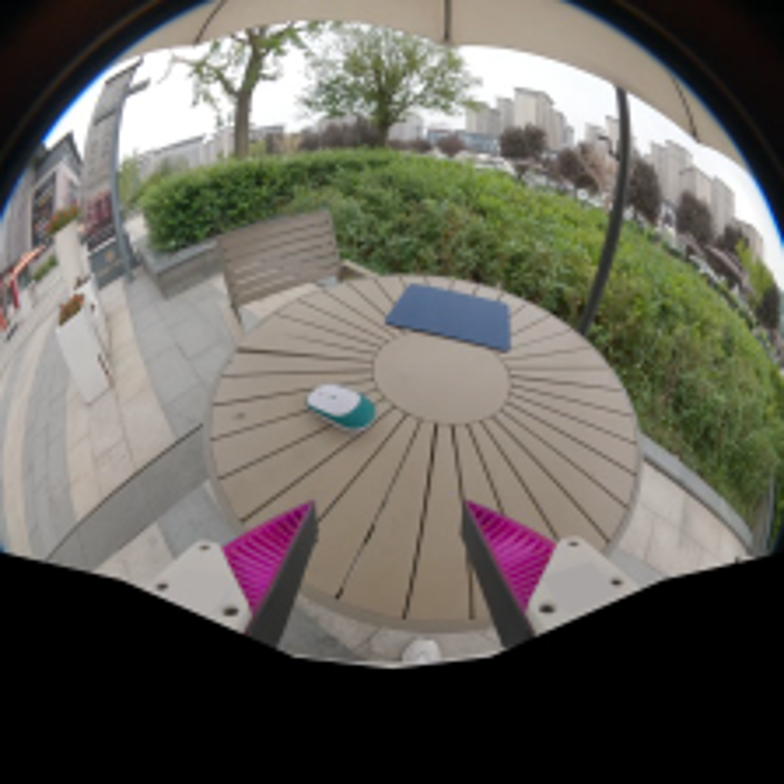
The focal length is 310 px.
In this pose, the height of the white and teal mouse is 3.7cm.
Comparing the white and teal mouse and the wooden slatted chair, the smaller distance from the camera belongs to the white and teal mouse.
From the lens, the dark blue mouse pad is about 63.3cm away.
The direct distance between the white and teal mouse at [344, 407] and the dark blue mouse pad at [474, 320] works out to 37.7cm.
